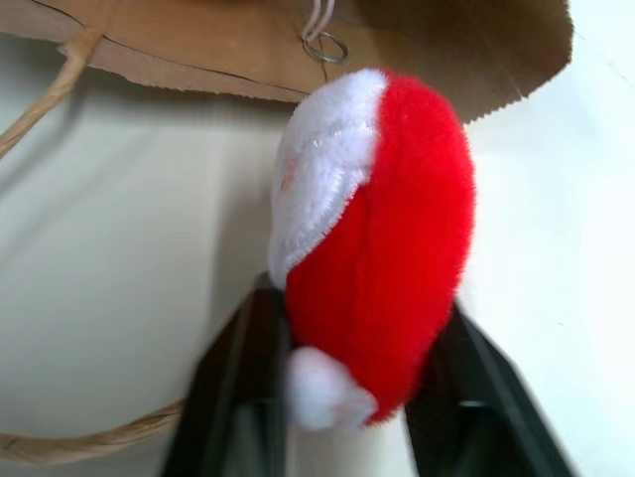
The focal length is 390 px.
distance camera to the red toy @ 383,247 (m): 0.06
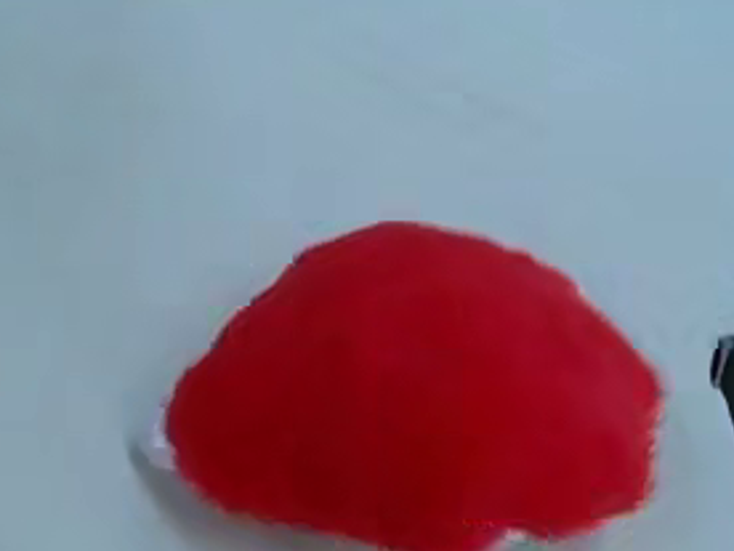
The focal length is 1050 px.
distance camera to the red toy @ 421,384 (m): 0.15
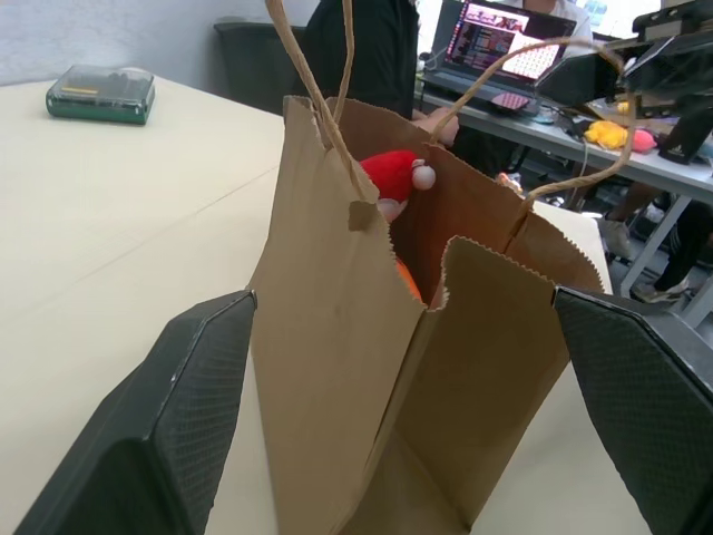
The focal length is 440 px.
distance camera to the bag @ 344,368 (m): 0.15
